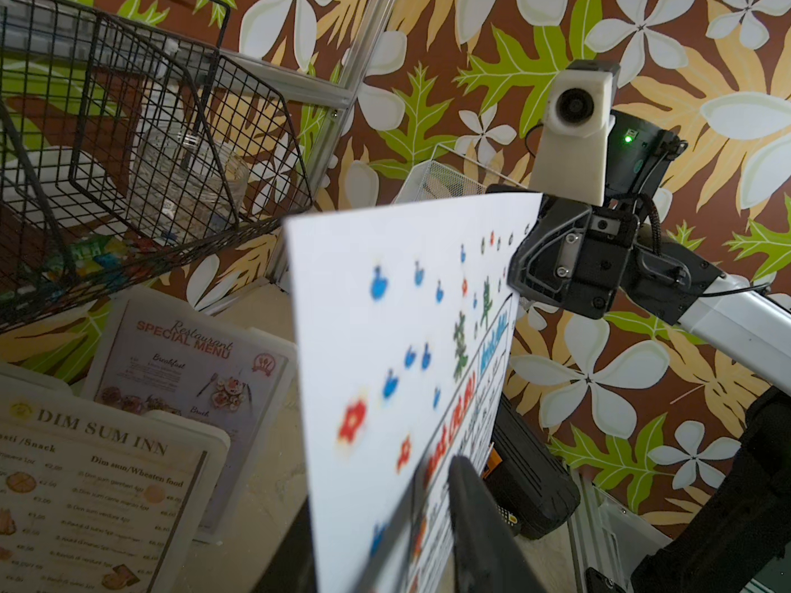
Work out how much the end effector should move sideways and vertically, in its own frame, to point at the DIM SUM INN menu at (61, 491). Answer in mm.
225 left; 152 down
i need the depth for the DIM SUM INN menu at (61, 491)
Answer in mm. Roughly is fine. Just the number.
249
